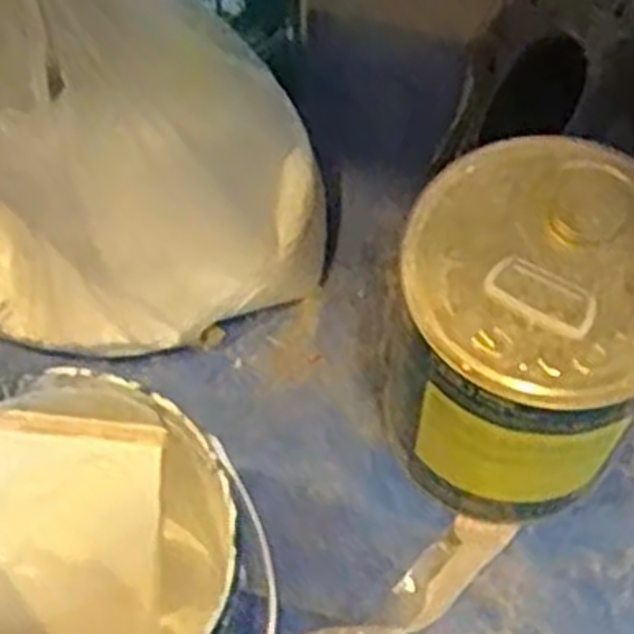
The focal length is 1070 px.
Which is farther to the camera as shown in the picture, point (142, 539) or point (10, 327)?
point (10, 327)

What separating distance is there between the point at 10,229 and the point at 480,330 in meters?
0.324

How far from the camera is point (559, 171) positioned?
1.952 feet

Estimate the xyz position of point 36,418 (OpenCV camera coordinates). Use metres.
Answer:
(-0.138, 0.050, 0.529)

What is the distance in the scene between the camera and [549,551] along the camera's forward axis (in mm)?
696

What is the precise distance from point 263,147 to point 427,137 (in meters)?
0.190

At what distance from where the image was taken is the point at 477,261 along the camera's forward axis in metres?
0.579

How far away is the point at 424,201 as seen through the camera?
590 millimetres

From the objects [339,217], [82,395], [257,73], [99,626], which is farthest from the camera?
[339,217]

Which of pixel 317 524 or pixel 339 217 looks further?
pixel 339 217

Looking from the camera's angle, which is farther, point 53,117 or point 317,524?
point 317,524

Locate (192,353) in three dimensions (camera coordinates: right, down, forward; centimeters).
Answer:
(-8.7, 2.6, 75.1)

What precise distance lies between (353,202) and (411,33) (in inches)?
5.50

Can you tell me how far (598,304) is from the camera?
22.08 inches

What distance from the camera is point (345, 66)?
2.752 ft

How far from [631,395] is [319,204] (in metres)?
0.322

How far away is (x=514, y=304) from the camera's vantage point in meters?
0.558

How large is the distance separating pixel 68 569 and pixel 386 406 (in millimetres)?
271

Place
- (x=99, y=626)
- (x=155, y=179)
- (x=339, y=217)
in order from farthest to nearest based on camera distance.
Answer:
(x=339, y=217) → (x=155, y=179) → (x=99, y=626)

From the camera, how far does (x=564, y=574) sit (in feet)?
2.260

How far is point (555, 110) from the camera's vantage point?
76.7 centimetres

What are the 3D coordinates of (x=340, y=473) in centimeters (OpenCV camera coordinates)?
(1.6, 10.6, 71.7)
